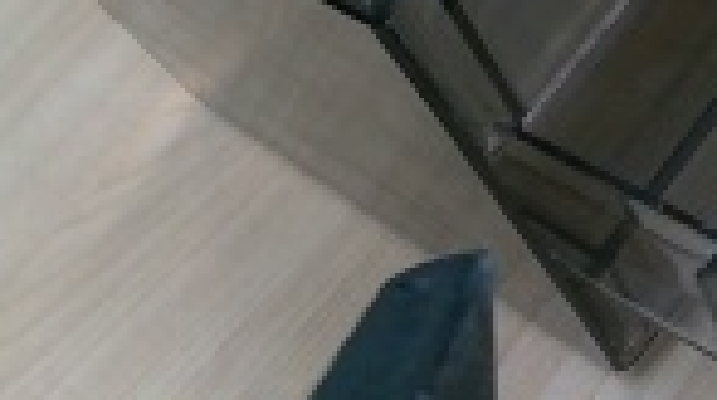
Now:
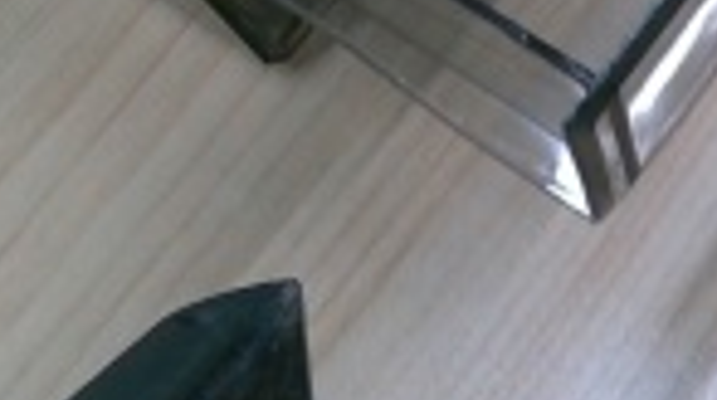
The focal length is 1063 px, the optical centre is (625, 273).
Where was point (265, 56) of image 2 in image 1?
[616, 363]
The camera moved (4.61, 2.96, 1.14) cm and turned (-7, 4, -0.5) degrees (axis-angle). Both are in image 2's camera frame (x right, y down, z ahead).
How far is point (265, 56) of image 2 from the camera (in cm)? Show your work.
Match in image 1: (616, 363)
Lens distortion: small
With the camera's turn undone = (616, 363) rotated by (7, -4, 0.5) degrees = (541, 233)
Shift in x = 541 - 265 = 276 px
Pixels from centre = 541 - 625 = -84 px
Depth = (focal length * move right - pixels from centre * move ahead) / shift = (1063 * 4.61 - (-84) * 1.14) / 276 = (4900.43 - (-95.76)) / 276 = 4996.19 / 276 = 18.1 cm
